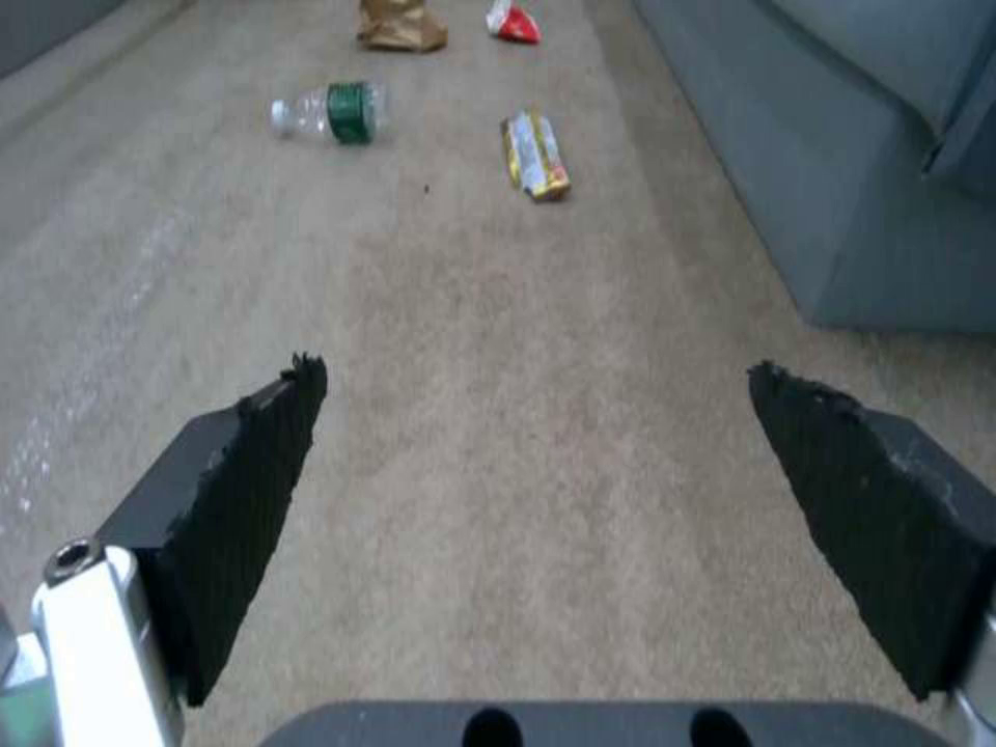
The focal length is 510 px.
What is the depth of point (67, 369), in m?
0.477
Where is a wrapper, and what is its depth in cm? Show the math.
Location: (534, 157)
Edge pixels: (508, 165), (558, 148)
Span in the image = √((558 − 508)² + (165 − 148)²) = 53 px
Real span ≈ 7.2 cm
Distance from the camera = focal length × real span ÷ span in the image = 510 × 7.2 ÷ 53 = 69.3 cm
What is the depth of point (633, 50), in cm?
105.2
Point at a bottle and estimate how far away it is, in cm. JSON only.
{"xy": [330, 113], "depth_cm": 73.6}
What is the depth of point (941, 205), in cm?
44.5
